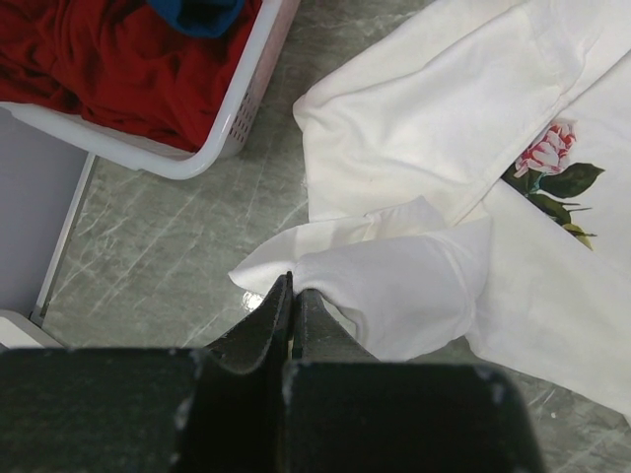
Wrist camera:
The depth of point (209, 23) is 10 in.
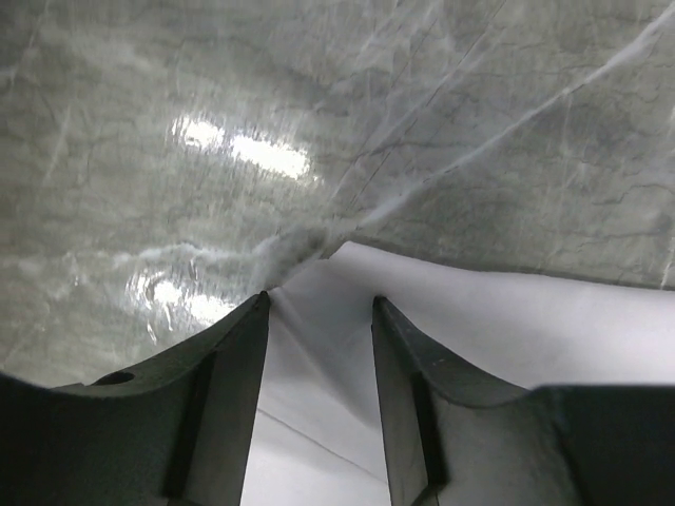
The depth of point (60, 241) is 6 in.
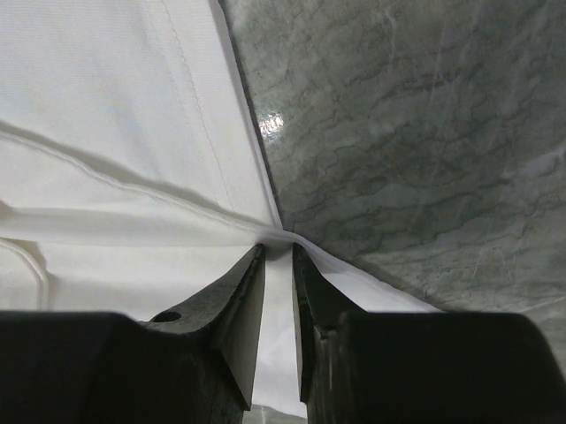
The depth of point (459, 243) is 5 in.
